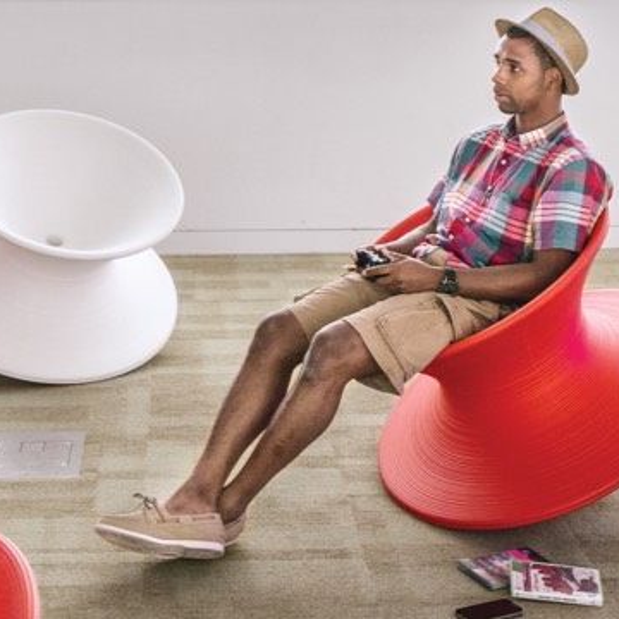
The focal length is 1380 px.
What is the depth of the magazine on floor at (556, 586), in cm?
281.4
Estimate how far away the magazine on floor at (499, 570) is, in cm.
289.1
